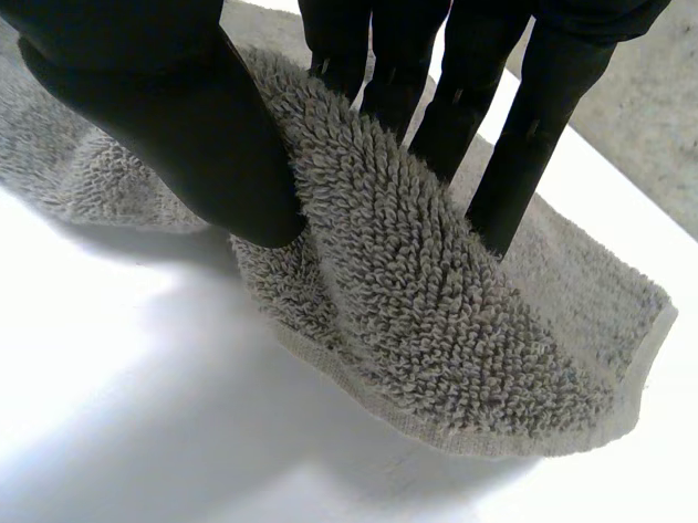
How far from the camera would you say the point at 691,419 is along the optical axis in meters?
0.272

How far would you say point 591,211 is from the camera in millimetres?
449

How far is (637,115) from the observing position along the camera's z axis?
549 mm

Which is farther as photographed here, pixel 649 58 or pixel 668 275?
pixel 649 58

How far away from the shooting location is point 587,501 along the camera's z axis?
195 millimetres

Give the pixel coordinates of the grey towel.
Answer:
(426, 282)

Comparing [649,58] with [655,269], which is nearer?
[655,269]

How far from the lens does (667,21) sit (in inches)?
19.86

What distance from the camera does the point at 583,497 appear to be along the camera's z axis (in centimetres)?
19.5

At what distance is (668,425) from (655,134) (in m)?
0.427

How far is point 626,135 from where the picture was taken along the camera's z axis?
563 millimetres

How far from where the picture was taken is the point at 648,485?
219 millimetres

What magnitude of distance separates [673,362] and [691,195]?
0.323m

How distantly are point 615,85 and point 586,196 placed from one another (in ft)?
0.659

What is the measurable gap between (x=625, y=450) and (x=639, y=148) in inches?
18.48

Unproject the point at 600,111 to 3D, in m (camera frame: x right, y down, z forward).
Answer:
(0.334, -0.200, 0.576)

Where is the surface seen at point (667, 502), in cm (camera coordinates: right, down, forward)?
(15.8, 12.0, 21.8)
